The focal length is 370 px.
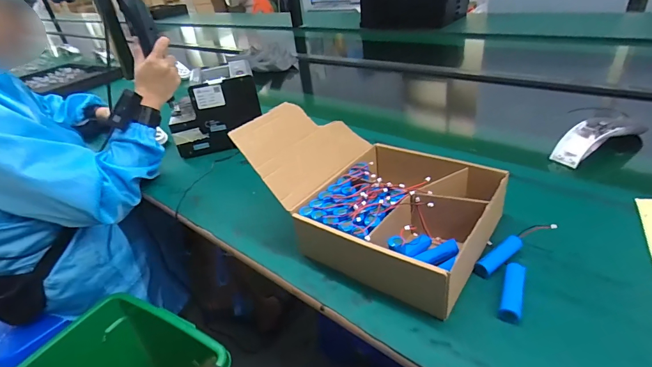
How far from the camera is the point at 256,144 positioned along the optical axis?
1.504 ft

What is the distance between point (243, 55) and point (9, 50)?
79.3cm

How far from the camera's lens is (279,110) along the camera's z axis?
0.501 metres

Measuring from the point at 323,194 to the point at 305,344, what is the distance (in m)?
0.880

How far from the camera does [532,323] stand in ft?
1.201

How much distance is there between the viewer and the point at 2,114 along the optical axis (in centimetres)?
57.4

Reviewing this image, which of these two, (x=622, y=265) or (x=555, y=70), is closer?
(x=622, y=265)

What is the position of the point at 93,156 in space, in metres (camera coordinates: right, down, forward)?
(-0.382, -0.044, 0.603)

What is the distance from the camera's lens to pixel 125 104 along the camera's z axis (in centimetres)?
63.2

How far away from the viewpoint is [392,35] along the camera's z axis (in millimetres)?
1698

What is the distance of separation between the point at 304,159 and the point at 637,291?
1.281ft

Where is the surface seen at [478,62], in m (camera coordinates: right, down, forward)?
(0.764, -0.604, 1.843)

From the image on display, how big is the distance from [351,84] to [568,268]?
2595 millimetres

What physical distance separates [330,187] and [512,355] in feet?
0.894

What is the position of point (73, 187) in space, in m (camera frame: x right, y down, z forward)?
(-0.406, 0.007, 0.592)

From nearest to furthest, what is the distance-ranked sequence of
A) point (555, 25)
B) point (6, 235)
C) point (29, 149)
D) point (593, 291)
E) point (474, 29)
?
point (593, 291)
point (29, 149)
point (6, 235)
point (555, 25)
point (474, 29)

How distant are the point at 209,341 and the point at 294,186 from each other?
11.80 inches

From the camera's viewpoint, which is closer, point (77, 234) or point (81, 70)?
point (77, 234)

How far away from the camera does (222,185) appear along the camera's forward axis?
2.105ft

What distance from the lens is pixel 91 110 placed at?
92.5 cm

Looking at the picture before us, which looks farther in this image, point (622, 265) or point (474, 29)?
point (474, 29)

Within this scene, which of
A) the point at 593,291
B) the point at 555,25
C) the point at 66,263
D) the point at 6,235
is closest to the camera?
the point at 593,291

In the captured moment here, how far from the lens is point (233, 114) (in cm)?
73.3
